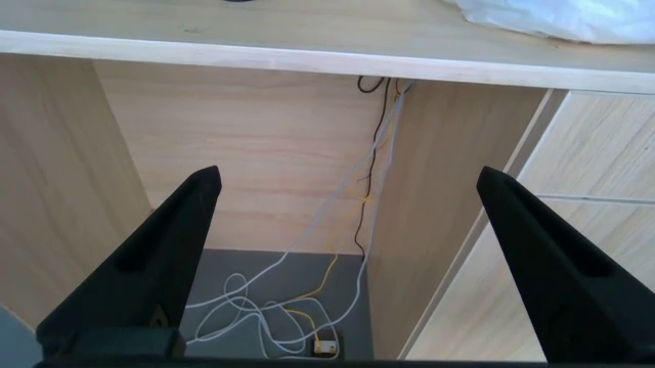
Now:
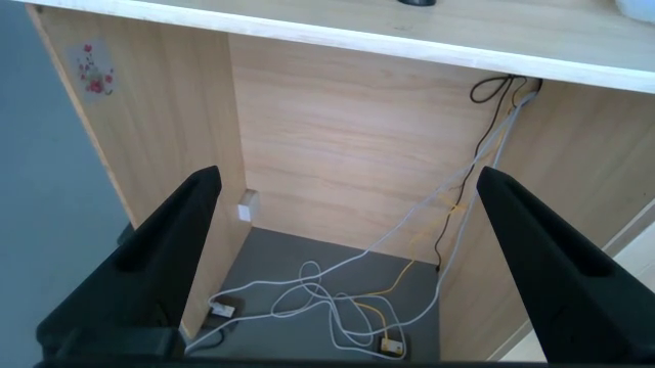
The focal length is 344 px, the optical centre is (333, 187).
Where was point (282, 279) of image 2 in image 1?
[207, 298]
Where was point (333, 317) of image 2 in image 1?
[262, 329]
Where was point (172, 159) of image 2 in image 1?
[25, 194]
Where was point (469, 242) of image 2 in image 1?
[383, 231]
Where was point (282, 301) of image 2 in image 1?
[208, 322]
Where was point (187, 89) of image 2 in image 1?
[31, 111]
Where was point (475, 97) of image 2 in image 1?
[363, 87]
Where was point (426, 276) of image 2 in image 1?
[352, 269]
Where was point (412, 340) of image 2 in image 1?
[344, 337]
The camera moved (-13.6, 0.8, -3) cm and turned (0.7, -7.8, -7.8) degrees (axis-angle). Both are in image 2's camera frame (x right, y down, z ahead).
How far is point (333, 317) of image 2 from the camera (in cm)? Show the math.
In image 1: (262, 329)
Lens distortion: small
With the camera's turn undone = (262, 329) rotated by (-0.7, 7.8, 7.8) degrees = (291, 323)
Disparity in x = 291 − 333 = -42 px
Pixels from centre = 291 − 333 = -42 px
Depth = (focal length × move right − pixels from centre × move ahead) ÷ disparity = (344 × (-13.6) − (-42) × (-3)) ÷ (-42) = (-4678.4 − 126) ÷ (-42) = -4804.4 ÷ (-42) = 114.4 cm
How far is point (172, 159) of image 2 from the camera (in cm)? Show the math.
In image 1: (25, 194)
Lens distortion: too large to triangulate
Estimated depth ≈ 73.7 cm
